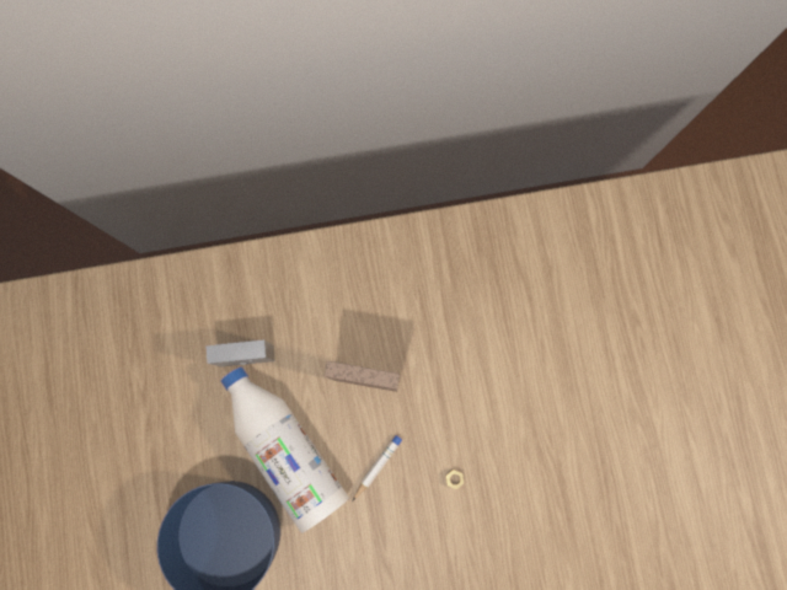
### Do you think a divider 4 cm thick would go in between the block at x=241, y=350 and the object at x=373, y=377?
yes

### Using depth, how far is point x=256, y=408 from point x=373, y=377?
15 cm

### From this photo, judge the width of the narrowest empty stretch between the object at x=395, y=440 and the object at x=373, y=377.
5 cm

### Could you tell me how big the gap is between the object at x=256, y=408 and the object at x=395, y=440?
1 cm

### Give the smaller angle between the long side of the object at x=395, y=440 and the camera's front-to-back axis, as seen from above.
38 degrees

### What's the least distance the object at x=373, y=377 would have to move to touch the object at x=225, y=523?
15 cm

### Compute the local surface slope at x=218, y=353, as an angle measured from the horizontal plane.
0 degrees

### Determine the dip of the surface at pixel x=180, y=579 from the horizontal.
87 degrees

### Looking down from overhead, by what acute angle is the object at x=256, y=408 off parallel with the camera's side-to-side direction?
55 degrees

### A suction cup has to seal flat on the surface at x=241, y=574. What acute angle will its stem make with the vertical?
0 degrees

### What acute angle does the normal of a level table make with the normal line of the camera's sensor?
9 degrees

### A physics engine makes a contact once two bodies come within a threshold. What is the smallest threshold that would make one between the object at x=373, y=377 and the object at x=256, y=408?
6 cm

